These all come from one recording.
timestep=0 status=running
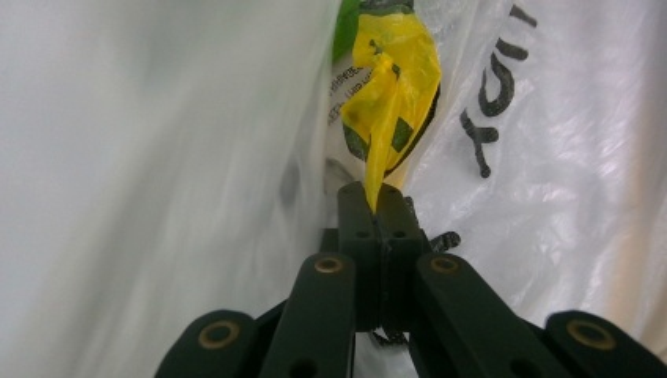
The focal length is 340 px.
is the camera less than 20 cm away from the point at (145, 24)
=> yes
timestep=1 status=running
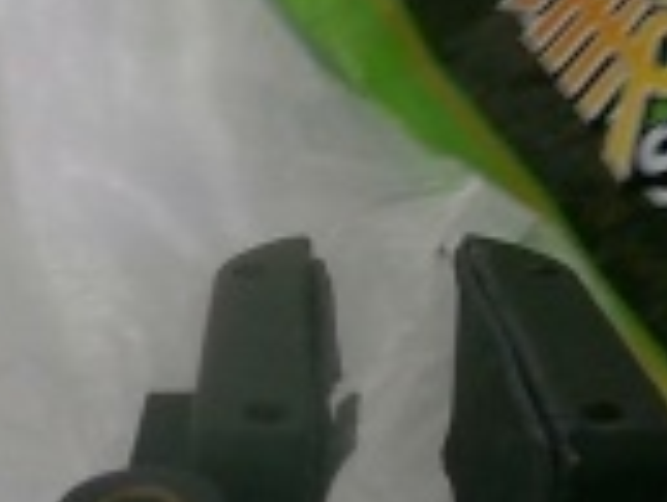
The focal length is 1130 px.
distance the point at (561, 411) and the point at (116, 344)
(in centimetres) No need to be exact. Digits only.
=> 6
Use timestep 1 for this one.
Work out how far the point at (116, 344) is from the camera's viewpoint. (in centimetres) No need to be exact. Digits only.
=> 12
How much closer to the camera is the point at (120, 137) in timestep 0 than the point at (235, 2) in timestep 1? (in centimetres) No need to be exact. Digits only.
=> 3
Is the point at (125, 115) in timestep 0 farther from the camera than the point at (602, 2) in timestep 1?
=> no
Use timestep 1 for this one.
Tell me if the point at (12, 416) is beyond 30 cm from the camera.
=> no
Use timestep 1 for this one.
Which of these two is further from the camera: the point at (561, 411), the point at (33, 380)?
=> point at (33, 380)
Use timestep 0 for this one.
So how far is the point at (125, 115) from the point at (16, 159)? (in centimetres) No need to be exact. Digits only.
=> 3
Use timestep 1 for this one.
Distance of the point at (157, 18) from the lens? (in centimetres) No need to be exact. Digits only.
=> 14
